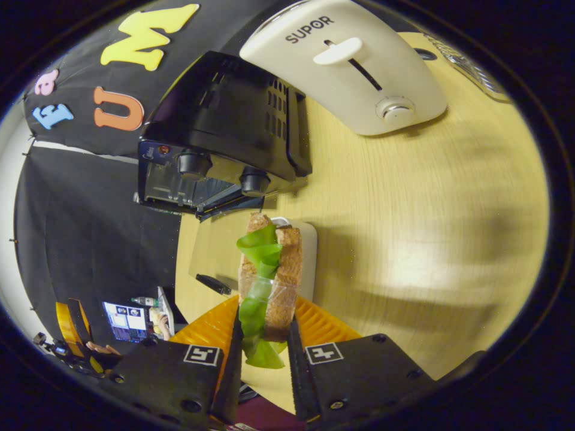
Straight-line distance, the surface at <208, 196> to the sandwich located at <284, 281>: 31 cm.
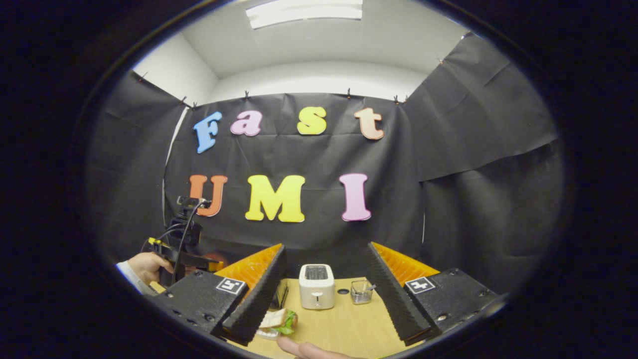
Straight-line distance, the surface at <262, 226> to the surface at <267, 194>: 22 cm.
